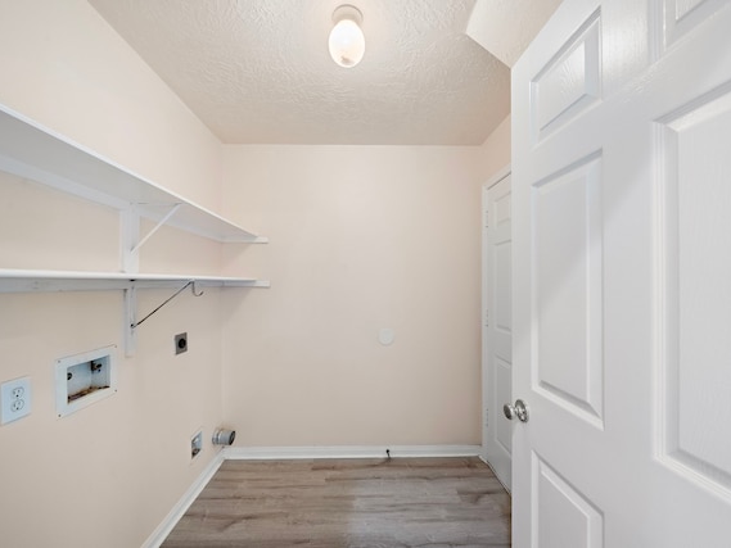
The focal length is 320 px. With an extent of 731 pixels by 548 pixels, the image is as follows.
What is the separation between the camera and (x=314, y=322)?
7.62ft

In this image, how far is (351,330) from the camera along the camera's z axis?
91.6 inches

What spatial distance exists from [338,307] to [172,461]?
1298 mm

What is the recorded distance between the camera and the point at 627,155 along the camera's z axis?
61cm

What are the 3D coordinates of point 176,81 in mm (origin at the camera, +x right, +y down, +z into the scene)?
(-972, -991, 1620)

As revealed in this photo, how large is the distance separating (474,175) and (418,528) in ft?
7.40

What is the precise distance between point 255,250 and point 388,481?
5.91 feet

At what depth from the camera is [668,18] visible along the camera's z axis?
0.54 meters

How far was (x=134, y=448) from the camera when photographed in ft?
4.65

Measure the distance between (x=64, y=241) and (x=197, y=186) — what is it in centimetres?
99

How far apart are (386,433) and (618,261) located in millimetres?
2082

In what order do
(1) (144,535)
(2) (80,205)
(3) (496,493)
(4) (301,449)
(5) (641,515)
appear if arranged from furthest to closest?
(4) (301,449) → (3) (496,493) → (1) (144,535) → (2) (80,205) → (5) (641,515)

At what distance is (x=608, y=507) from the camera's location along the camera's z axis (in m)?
0.64

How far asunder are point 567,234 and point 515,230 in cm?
25

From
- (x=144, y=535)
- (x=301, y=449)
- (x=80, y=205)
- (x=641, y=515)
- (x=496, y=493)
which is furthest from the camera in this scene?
(x=301, y=449)

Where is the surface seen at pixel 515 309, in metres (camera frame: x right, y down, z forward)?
(0.48, 0.12, 1.01)

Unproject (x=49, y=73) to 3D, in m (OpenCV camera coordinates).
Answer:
(-1.03, -0.65, 1.02)

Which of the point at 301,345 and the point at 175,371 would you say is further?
the point at 301,345

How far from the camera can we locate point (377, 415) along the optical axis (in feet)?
7.56

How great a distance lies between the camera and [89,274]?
2.87 feet

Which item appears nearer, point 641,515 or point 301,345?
point 641,515

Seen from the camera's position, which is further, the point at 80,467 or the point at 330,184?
the point at 330,184

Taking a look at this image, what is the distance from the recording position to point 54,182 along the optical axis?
1.03 m
